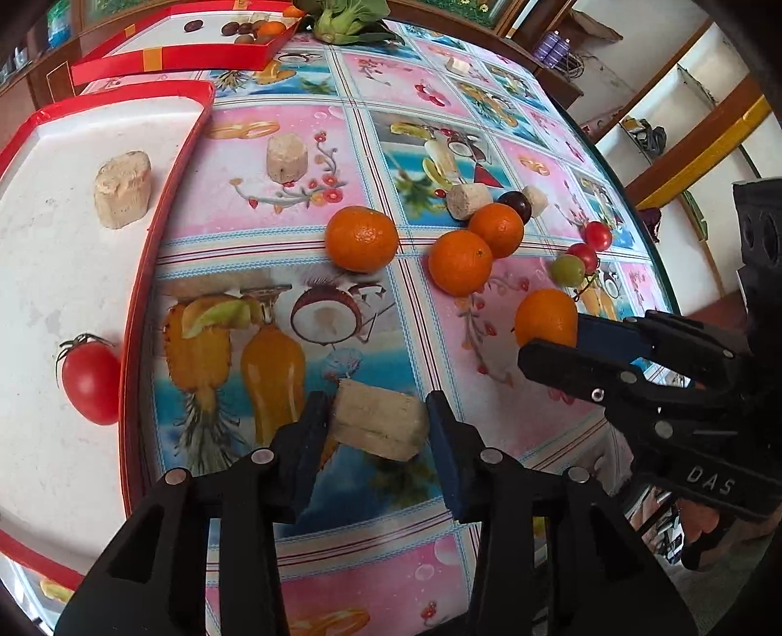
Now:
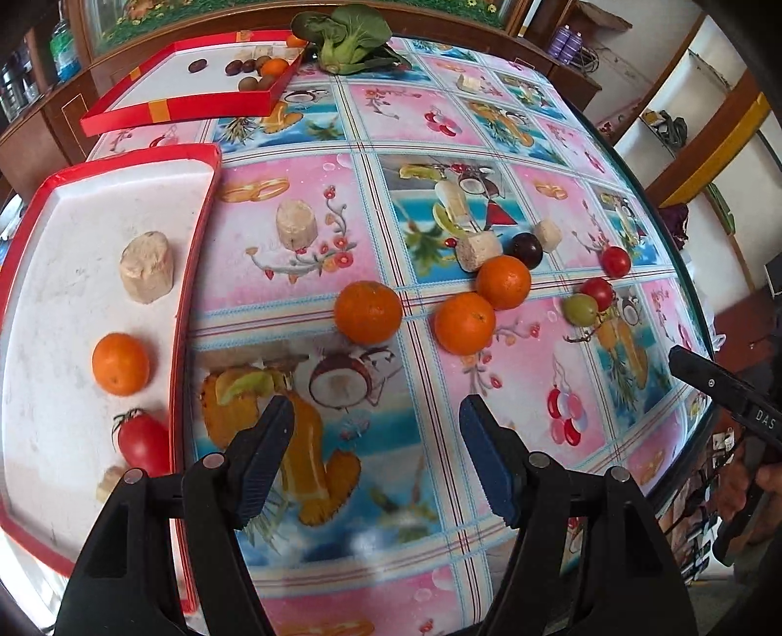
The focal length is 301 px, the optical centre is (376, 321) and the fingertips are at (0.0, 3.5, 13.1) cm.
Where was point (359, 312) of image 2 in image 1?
[353, 233]
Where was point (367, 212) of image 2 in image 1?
[357, 157]
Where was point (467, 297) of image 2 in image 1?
[464, 233]
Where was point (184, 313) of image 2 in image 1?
[156, 236]
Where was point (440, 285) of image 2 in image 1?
[431, 229]
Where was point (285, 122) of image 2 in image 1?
[277, 76]
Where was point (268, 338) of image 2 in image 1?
[248, 265]
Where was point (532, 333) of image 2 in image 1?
[522, 287]
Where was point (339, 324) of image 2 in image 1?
[329, 248]
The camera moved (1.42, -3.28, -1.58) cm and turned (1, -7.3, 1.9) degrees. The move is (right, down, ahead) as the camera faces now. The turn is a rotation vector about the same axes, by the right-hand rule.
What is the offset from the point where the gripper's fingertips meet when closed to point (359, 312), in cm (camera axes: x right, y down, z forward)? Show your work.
In image 1: (353, 233)
Lens distortion: small
Corrected for the turn = (353, 233) rotated by (-1, 7.3, -1.9) degrees = (389, 239)
Shift in y = 239 - 312 = -73 px
Pixels from centre = 239 - 321 = -82 px
Depth = (focal length · move down - pixels from centre · move ahead) / shift = (301 · (-3.28) - (-82) · (-1.58)) / (-73) = (-987.28 - 129.56) / (-73) = -1116.84 / (-73) = 15.3 cm
Right of the camera = (x - centre x) · depth / focal length = (359 - 376) · 15.3 / 301 = -0.9 cm
Down from the camera = (y - centre y) · depth / focal length = (312 - 321) · 15.3 / 301 = -0.5 cm
Offset = (right, down, depth) - fingertips = (-0.9, -0.5, 15.3) - (0.0, 3.5, 13.1) = (-0.9, -4.0, 2.2) cm
Would the fingertips close on that exact spot? no
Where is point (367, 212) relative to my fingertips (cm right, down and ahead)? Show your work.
In image 1: (357, 157)
Lens distortion: too large to triangulate
Estimated depth ≈ 20.5 cm
Right of the camera ≈ -0.6 cm
Down from the camera ≈ -7.8 cm
Offset = (right, down, depth) - fingertips = (-0.6, -7.8, 20.5) - (0.0, 3.5, 13.1) = (-0.6, -11.3, 7.4) cm
Would the fingertips close on that exact spot? no
